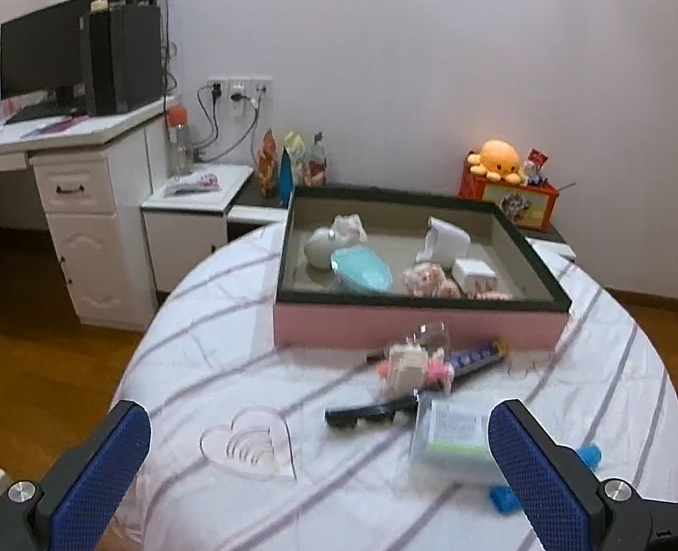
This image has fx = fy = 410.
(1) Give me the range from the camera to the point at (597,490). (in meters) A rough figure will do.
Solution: It's roughly 0.06 meters from the lens.
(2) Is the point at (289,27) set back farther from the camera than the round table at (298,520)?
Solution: Yes.
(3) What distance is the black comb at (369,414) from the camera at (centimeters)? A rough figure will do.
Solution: About 29 centimeters.
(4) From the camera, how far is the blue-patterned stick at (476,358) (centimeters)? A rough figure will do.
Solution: Somewhere near 34 centimeters.
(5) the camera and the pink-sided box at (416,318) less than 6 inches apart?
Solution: No.
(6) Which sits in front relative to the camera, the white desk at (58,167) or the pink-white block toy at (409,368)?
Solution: Pretty sure it's the pink-white block toy.
